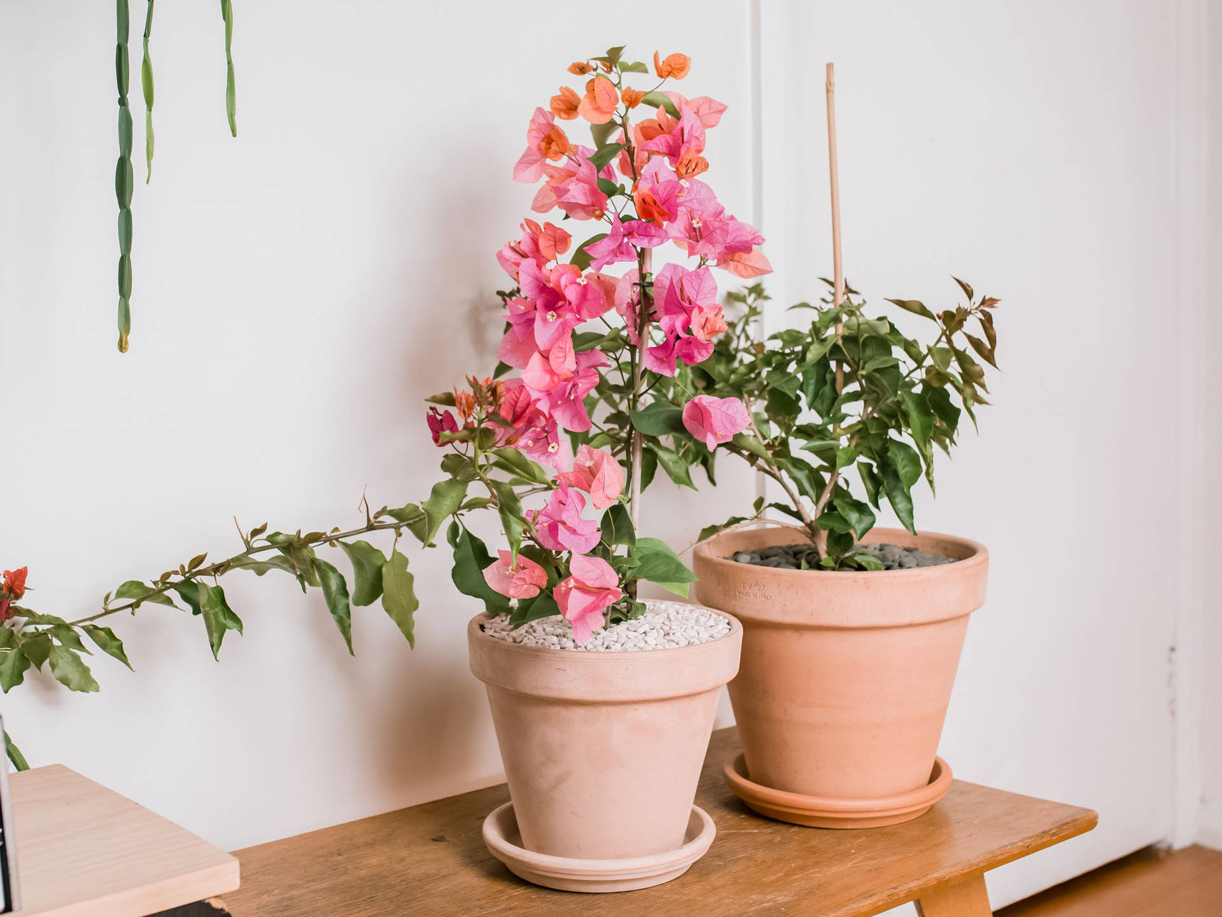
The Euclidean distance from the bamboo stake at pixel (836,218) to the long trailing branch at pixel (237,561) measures 2.0 feet.
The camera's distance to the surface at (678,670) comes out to 3.8 feet.
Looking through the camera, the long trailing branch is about 3.8 feet away.
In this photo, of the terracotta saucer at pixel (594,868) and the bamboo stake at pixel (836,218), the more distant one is the bamboo stake.
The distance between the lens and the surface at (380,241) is 4.3 feet.
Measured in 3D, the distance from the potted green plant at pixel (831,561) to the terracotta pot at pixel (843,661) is 0.3 feet.
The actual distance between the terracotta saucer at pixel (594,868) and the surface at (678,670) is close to 0.5 feet.
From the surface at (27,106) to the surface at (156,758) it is 1.6 feet.
